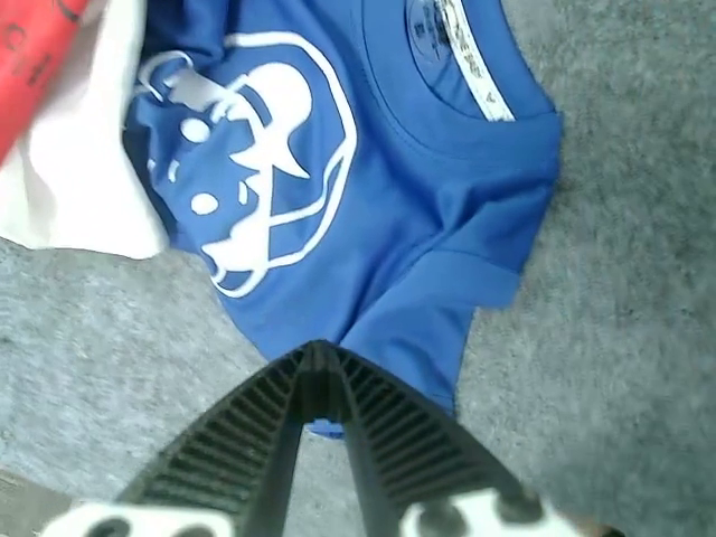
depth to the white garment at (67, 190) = 9.4 in
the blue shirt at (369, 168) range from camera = 8.7 in
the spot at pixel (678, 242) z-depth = 9.1 in
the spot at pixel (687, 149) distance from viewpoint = 8.9 in
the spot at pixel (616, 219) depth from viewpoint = 9.2 in
